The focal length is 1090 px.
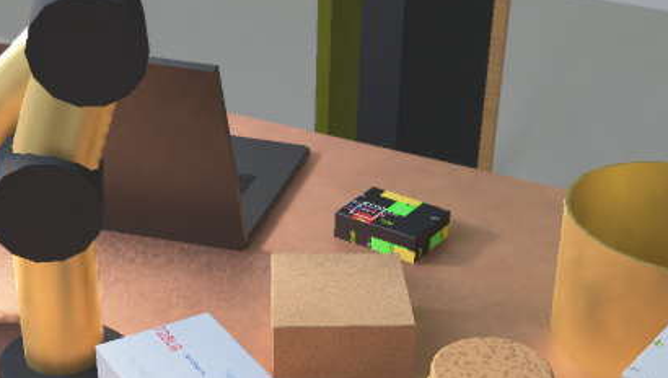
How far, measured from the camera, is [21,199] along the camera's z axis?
69.3 cm

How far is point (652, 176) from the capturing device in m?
0.938

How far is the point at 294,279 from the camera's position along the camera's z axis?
86.2cm

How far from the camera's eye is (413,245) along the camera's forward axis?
38.67 inches

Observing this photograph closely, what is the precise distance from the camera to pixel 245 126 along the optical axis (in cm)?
126.1

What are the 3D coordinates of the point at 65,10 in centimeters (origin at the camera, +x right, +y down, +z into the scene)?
(-15.3, -10.2, 64.6)

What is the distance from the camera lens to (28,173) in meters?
0.686

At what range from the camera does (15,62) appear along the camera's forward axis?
0.700 meters

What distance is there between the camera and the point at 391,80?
1.866m

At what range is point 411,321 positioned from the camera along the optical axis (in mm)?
811
